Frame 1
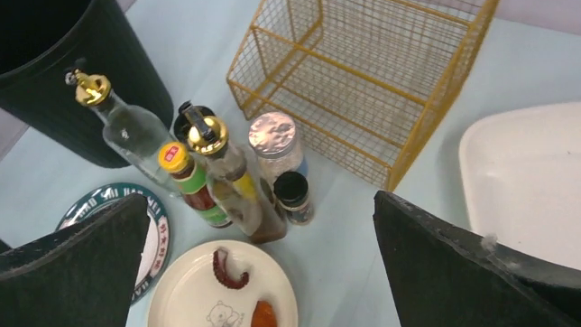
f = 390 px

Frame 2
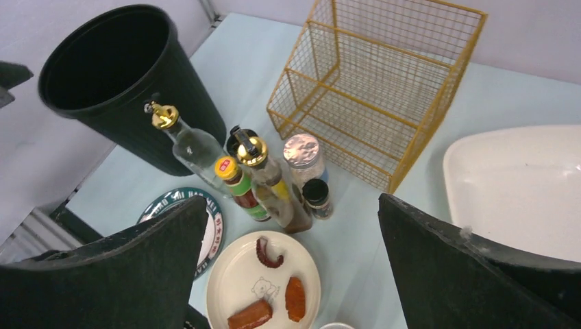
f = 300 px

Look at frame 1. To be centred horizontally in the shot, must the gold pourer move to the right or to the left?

right

